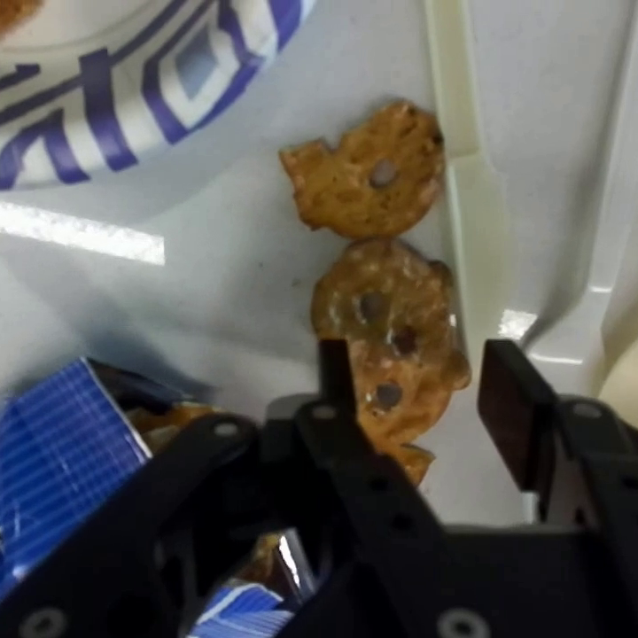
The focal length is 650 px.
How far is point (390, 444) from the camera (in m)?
0.195
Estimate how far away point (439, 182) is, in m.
0.172
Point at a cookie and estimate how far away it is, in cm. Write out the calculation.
Location: (368, 184)
Opposite edges: (299, 211), (442, 149)
Apparent size = √((442 - 299)² + (211 - 149)²) = 156 px
Real size ≈ 4.0 cm
Depth = focal length × real size / apparent size = 650 × 4.0 / 156 = 16.7 cm
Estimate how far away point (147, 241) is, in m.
0.174
